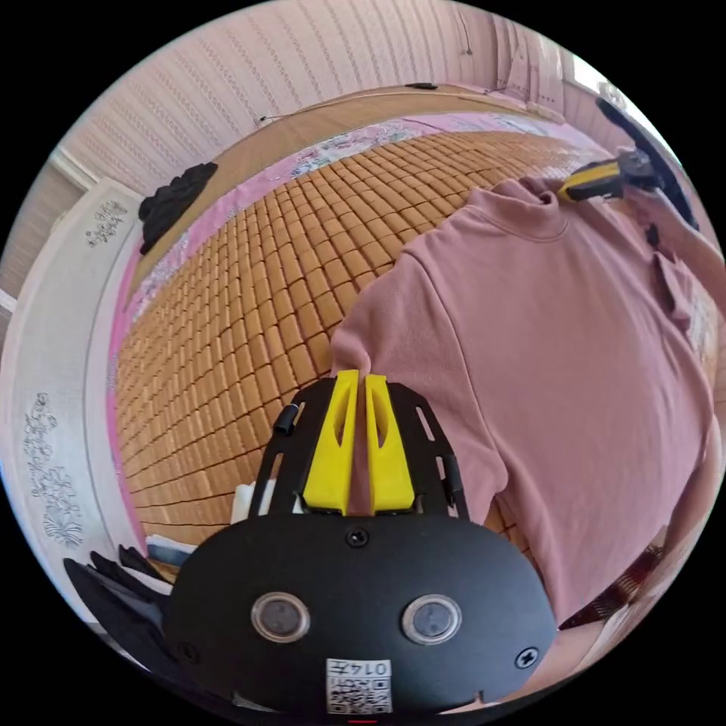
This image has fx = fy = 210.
In terms of distance to the camera, between the spot at [336, 249] and the spot at [203, 220] the larger belongs to the spot at [203, 220].
The difference in camera distance, the spot at [304, 200] minus the spot at [501, 283], is 11.1 cm.
The camera sees the spot at [327, 258] at a depth of 25.5 cm.
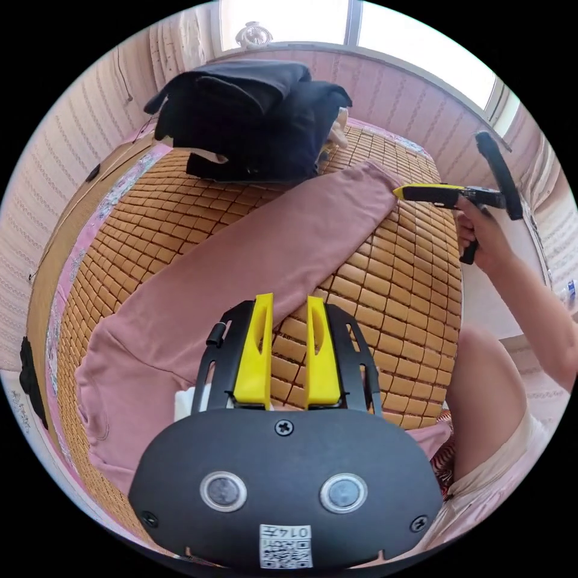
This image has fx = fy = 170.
In terms of distance to the camera, between the spot at [280, 217] and the spot at [328, 424] the larger belongs to the spot at [280, 217].
The camera sees the spot at [419, 207] at a depth of 31.2 cm.
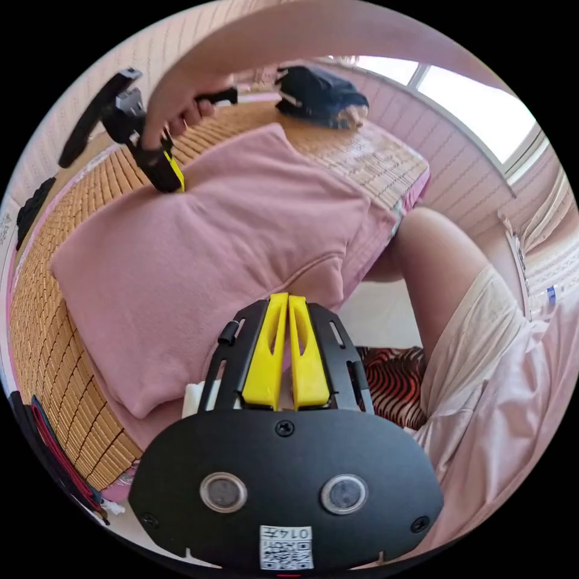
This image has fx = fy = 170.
In terms of distance to the camera, between the spot at [353, 225] and the spot at [219, 227] the larger belongs to the spot at [353, 225].
The camera sees the spot at [290, 217] at a depth of 25.3 cm.
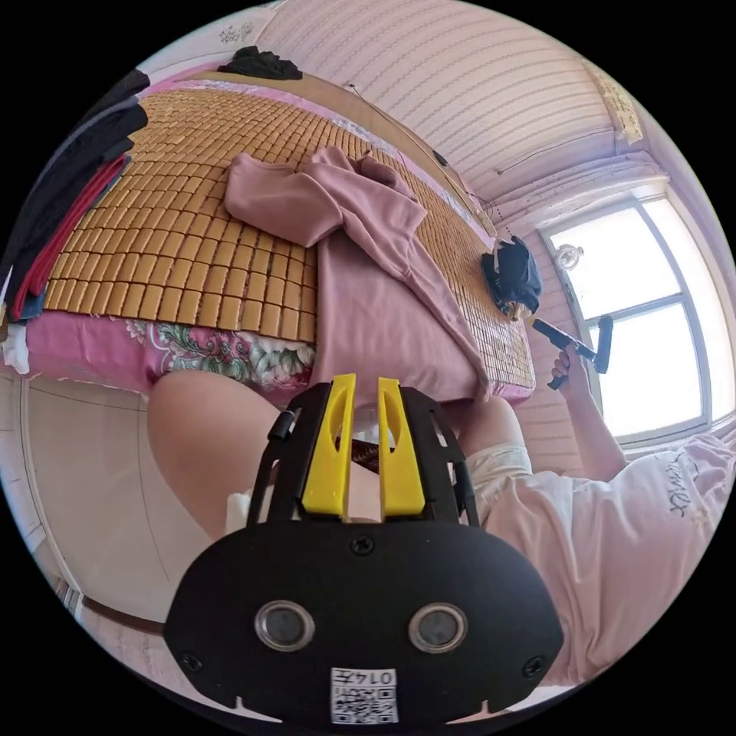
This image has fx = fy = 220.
In terms of distance to the camera, between the spot at [558, 443] and the spot at [506, 307] the larger belongs to the spot at [558, 443].
The camera sees the spot at [193, 306] at a depth of 20.2 cm.
